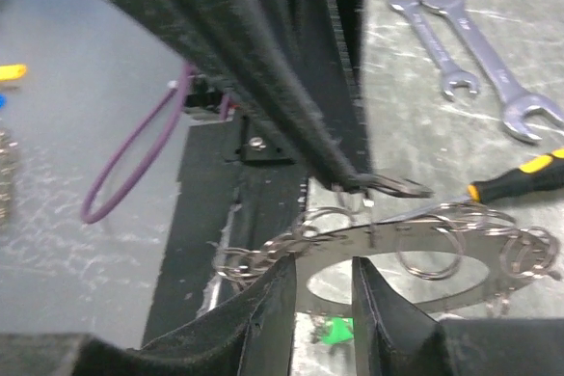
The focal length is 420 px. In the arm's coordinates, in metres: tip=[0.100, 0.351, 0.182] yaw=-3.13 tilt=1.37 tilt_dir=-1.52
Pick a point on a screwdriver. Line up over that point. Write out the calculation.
Screwdriver: pixel (558, 169)
Going straight down, the gripper lands at: (370, 354)
Offset right in the picture ~ 0.147 m
Offset up in the picture ~ 0.125 m
Picture right, in the arm's axes = (cos(yaw), sin(yaw)) = (cos(-3.13), sin(-3.13)) = (-1.000, -0.012)
Picture up, in the arm's axes = (-sin(yaw), cos(yaw)) = (0.012, -1.000)
Move = offset right * picture right + offset up * picture up = 0.147 * (-1.000, -0.012) + 0.125 * (0.012, -1.000) = (-0.145, -0.127) m
Target = tip + move = (0.100, 0.351) + (-0.145, -0.127) = (-0.045, 0.224) m
Distance to move = sqrt((-0.145)**2 + (-0.127)**2) = 0.193 m
Lined up before the move (within 0.02 m)? 0.193 >= 0.02, so no
